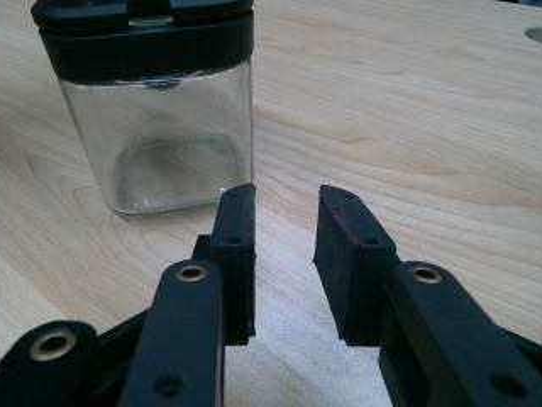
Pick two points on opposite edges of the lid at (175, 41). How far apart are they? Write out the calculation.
Physical size ≈ 6.7 cm
Opposite edges: (43, 41), (251, 41)
Size in pixels = 251 - 43 = 208 px
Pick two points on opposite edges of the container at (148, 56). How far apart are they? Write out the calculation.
Physical size ≈ 6.8 cm
Opposite edges: (68, 106), (251, 106)
Size in pixels = 251 - 68 = 183 px
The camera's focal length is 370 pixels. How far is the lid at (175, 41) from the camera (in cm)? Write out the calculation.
Distance from the camera = focal length · physical size / size in pixels = 370 · 6.7 / 208 = 11.9 cm
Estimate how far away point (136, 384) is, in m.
0.05
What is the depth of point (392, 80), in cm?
27.2
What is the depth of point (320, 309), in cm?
13.9
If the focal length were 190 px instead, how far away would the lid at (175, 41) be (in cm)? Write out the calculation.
Distance from the camera = focal length · physical size / size in pixels = 190 · 6.7 / 208 = 6.1 cm
